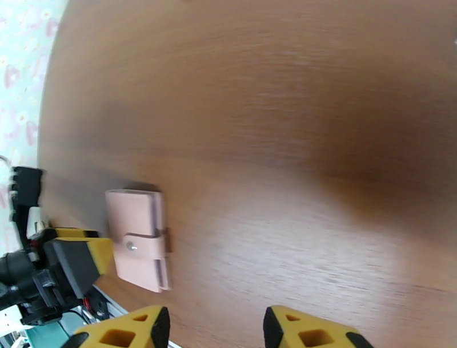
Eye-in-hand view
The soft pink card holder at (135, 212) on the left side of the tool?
yes

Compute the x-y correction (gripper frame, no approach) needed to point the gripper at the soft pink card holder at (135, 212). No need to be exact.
You'd move 89 mm to the left and 38 mm down.

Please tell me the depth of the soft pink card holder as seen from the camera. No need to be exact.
Its depth is about 227 mm.

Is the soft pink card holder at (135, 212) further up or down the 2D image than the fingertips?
In the 2D image, the soft pink card holder at (135, 212) appears further up.

